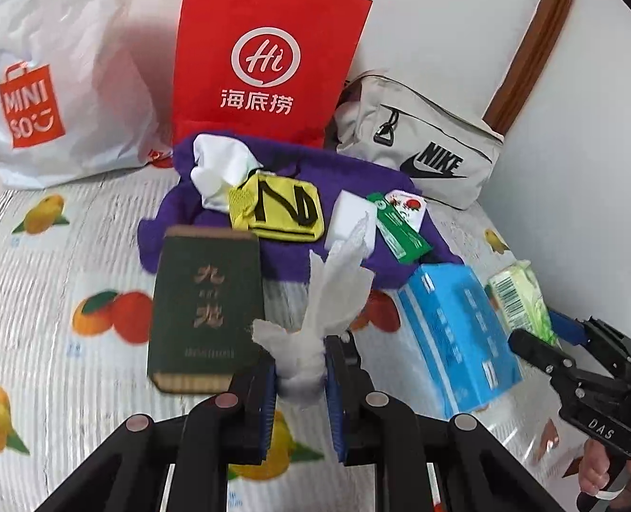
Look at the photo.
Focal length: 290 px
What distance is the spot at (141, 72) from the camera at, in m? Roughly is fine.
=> 0.33 m or so.
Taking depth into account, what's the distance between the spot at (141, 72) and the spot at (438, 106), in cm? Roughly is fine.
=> Around 49 cm, point to point.
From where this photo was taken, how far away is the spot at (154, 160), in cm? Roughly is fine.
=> 34 cm or so.
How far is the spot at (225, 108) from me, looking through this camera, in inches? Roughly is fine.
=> Roughly 13 in from the viewpoint.
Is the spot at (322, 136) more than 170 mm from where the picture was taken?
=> Yes
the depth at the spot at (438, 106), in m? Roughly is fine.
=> Roughly 0.42 m.
